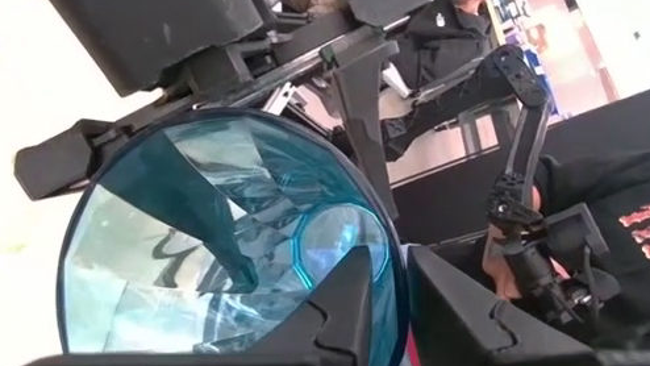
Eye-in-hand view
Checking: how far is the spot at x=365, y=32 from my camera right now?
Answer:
approx. 18.1 cm
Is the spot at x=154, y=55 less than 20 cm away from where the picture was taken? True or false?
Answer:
true
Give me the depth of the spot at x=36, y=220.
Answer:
approx. 41.4 cm
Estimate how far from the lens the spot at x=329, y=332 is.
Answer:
approx. 6.3 cm
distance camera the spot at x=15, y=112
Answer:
approx. 43.4 cm
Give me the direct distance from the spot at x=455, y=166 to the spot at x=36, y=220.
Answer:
approx. 275.1 cm
